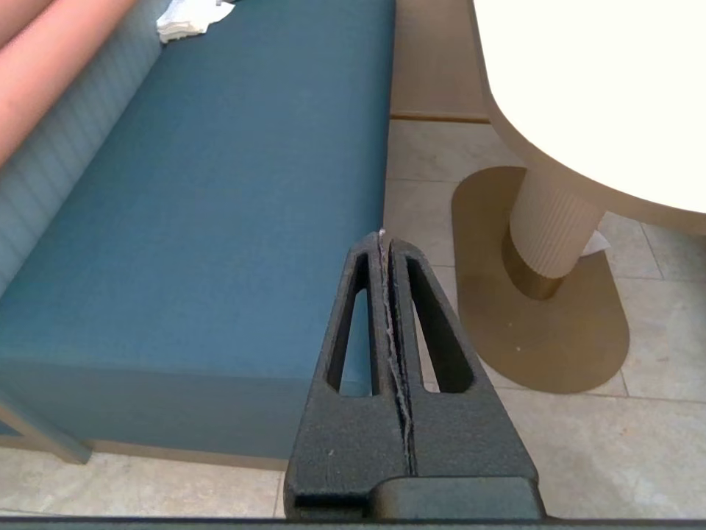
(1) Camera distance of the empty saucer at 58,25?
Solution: not in frame
